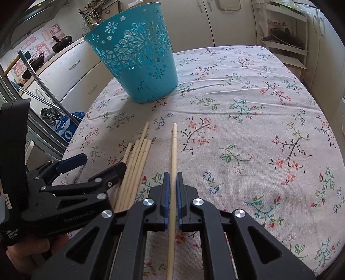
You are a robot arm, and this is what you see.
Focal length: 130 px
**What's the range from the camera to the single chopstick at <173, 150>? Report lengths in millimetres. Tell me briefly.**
The single chopstick at <173, 150> lies at roughly 148 mm from the camera.

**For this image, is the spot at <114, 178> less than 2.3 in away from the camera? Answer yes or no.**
no

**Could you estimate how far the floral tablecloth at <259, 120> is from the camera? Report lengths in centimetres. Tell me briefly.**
The distance from the camera to the floral tablecloth at <259, 120> is 13.7 cm.

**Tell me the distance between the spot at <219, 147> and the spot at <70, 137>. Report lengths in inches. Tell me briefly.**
Taking depth into account, the spot at <219, 147> and the spot at <70, 137> are 31.6 in apart.

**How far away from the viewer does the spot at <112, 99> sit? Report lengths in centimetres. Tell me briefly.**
Looking through the camera, the spot at <112, 99> is about 28.3 cm away.

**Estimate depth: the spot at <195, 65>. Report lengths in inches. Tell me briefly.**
The camera sees the spot at <195, 65> at a depth of 10.1 in.

